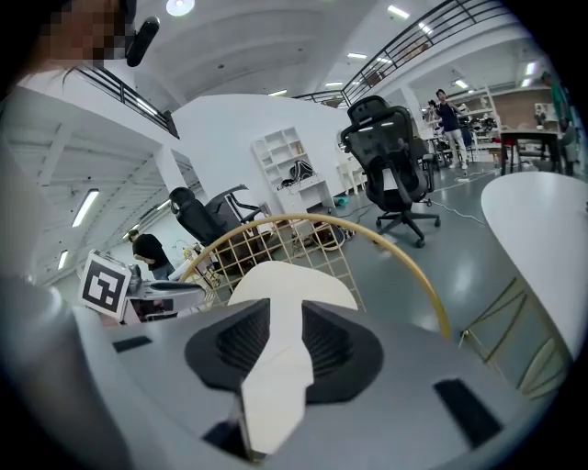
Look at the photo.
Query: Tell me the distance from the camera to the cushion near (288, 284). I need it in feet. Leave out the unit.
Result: 0.9
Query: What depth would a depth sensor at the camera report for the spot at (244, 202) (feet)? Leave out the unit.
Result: 5.7
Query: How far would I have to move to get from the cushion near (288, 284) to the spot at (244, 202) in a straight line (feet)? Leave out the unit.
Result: 5.4
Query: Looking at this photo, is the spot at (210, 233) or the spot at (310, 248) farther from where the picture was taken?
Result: spot at (310, 248)
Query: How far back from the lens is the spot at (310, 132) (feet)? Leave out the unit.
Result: 8.8
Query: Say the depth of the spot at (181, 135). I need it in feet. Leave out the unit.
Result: 7.1
